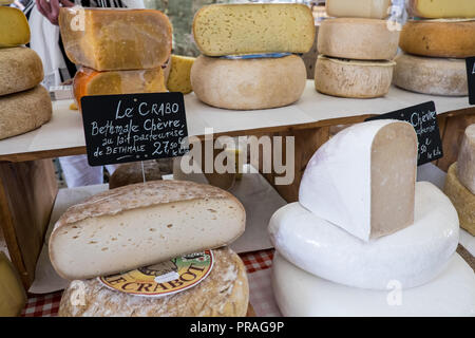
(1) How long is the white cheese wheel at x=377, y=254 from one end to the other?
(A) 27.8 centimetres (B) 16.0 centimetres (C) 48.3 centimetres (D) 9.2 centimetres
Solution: A
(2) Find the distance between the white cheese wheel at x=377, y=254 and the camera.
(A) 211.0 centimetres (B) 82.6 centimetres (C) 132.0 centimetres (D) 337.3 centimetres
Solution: B
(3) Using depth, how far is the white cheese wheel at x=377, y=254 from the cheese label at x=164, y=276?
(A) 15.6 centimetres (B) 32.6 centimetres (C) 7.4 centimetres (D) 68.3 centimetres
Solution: B
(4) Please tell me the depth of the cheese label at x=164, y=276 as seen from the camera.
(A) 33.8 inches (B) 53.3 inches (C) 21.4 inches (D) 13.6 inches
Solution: A
